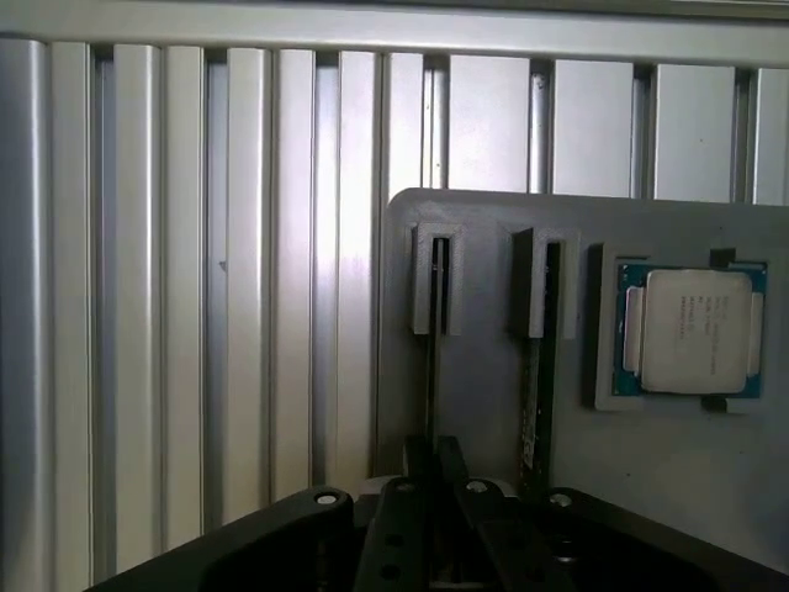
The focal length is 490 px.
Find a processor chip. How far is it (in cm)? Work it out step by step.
Position in the image: (690, 332)
Endpoints: (688, 393), (692, 269)
Span in pixels = √((692 − 688)² + (393 − 269)²) = 124 px
Physical span ≈ 4.2 cm
Distance = focal length × physical span / span in pixels = 490 × 4.2 / 124 = 16.6 cm
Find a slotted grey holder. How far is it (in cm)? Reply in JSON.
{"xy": [487, 370], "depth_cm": 17.4}
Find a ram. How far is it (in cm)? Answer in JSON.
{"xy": [432, 370], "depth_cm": 16.8}
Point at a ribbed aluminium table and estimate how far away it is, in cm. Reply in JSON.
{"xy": [186, 310], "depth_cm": 17.7}
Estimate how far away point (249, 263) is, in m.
0.178
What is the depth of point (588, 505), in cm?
9.8
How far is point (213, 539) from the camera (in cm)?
8.4
